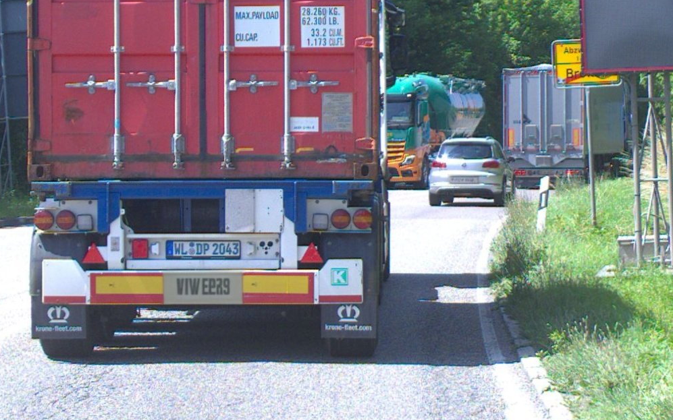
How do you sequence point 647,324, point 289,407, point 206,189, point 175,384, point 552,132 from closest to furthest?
1. point 289,407
2. point 175,384
3. point 647,324
4. point 206,189
5. point 552,132

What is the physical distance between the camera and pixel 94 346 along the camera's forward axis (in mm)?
15623

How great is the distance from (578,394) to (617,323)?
122 inches

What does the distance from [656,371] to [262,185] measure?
754 cm

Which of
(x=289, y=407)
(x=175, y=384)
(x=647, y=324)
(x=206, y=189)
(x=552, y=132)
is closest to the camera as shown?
(x=289, y=407)

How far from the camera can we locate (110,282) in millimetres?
15338

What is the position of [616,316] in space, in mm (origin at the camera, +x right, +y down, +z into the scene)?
(2093, 791, 17331)

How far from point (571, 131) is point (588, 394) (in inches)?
2308

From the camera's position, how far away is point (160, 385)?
14.7 meters

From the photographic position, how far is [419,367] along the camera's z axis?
15.7 m

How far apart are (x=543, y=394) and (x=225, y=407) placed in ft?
7.09

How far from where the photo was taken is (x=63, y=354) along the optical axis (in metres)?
15.6

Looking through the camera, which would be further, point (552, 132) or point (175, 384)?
point (552, 132)

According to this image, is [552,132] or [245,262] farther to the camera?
[552,132]

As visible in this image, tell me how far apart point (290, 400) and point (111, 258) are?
7.66ft

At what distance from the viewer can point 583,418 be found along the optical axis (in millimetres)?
12856

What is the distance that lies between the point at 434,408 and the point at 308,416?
2.82 feet

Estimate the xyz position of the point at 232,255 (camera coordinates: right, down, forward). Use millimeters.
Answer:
(-703, 302, 15596)

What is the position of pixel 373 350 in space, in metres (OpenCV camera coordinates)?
(0.25, 0.94, 15.49)

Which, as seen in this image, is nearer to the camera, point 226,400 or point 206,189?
point 226,400

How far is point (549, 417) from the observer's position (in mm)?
13176

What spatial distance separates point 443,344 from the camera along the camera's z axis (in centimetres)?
1778

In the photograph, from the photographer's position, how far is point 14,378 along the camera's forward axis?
14975mm
